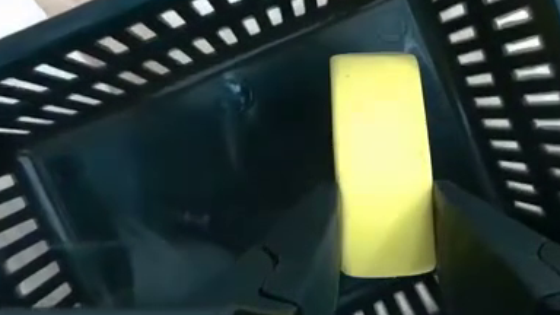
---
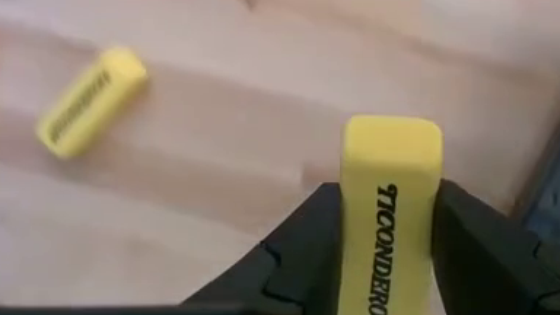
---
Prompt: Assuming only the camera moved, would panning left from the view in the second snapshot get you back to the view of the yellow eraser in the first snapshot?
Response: yes

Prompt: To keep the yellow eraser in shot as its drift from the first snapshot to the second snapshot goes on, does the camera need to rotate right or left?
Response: left

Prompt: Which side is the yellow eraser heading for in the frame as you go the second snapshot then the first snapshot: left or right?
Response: right

